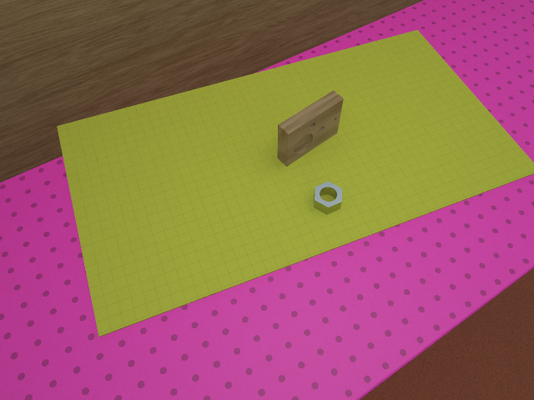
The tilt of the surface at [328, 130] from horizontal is 90°.
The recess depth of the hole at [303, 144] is 0.6cm.
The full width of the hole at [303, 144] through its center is 3.8cm.
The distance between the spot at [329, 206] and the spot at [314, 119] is 12.7cm.
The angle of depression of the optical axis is 58°.
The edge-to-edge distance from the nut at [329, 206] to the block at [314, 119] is 6.4cm.
